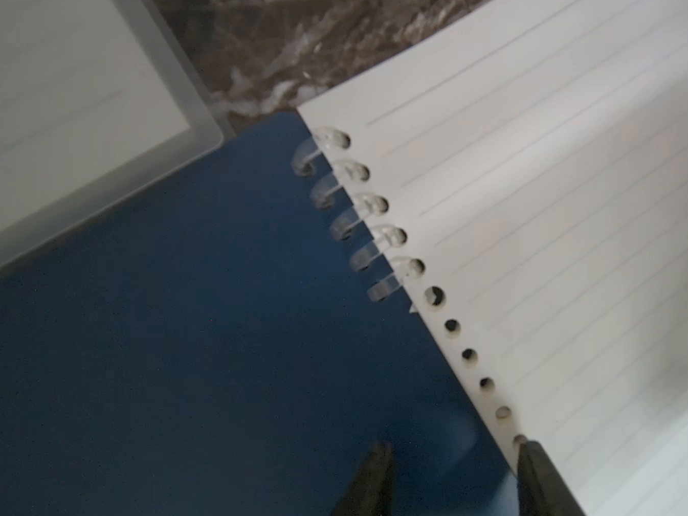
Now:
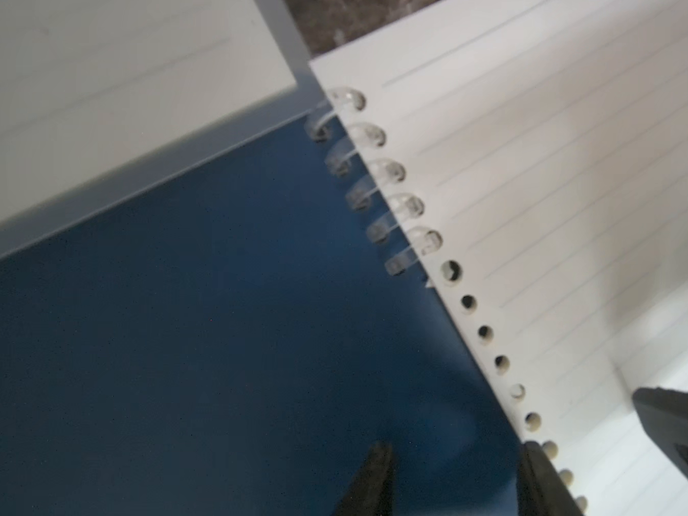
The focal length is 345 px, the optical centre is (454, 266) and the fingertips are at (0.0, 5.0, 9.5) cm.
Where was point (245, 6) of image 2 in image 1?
[135, 57]
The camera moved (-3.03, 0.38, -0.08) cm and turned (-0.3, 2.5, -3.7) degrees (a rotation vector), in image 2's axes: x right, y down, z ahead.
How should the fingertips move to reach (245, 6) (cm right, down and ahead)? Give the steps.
In image 1: (135, 57)
Lens distortion: small
Corrected for the turn = (135, 57) rotated by (0.3, -2.5, 3.7) degrees = (120, 24)
Parallax in x = 120 - 245 = -125 px
Pixels from centre = 120 - 454 = -334 px
Depth = (focal length × move right - pixels from centre × move ahead) / parallax = (345 × (-3.03) - (-334) × (-0.08)) / (-125) = (-1045.35 - 26.72) / (-125) = -1072.07 / (-125) = 8.6 cm
Right of the camera ≈ -5.2 cm
Down from the camera ≈ -6.1 cm
From the fingertips = (right, down, depth) - fingertips = (-5.2, -6.1, 8.6) - (0.0, 5.0, 9.5) = (-5.2, -11.1, -0.9) cm
Is that point where the fingertips would close? no
